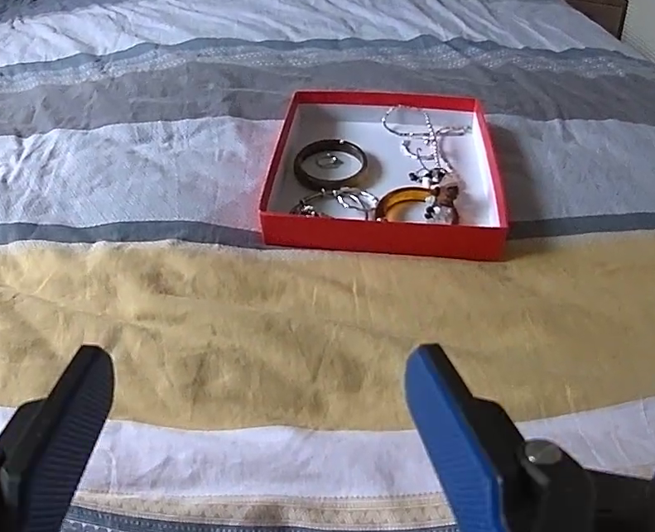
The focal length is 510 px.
- shallow red tray (x, y): (379,240)
